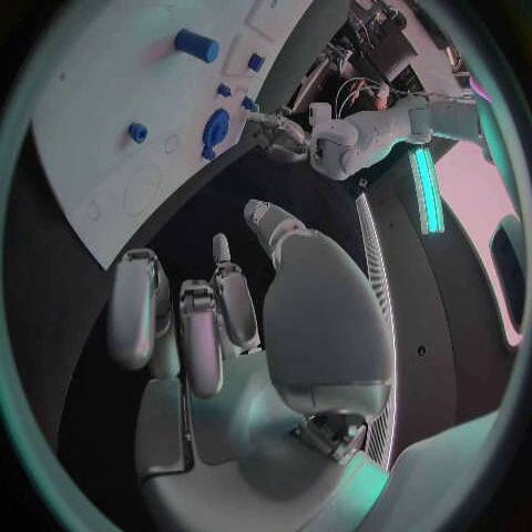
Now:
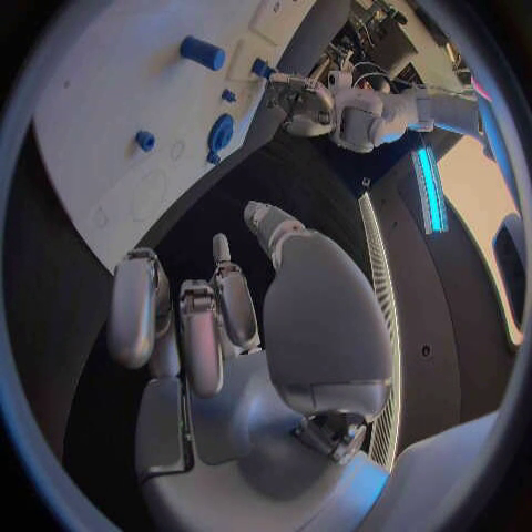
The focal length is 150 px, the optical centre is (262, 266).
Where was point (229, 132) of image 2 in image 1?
[225, 127]
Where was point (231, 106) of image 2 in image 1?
[226, 101]
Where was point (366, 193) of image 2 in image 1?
[363, 193]
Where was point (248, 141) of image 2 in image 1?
[244, 138]
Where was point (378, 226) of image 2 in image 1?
[375, 227]
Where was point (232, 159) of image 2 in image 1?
[227, 155]
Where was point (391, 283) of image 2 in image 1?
[387, 281]
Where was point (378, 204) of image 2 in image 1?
[375, 205]
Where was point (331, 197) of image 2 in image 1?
[328, 197]
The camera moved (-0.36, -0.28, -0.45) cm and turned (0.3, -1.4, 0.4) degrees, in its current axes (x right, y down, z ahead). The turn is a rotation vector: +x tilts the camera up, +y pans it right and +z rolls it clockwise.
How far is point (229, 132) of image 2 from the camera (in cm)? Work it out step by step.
Match in image 1: (225, 127)
Lens distortion: too large to triangulate
Depth ≈ 23.1 cm
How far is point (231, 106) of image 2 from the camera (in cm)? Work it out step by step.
Match in image 1: (226, 101)
Lens distortion: too large to triangulate
Depth ≈ 20.4 cm
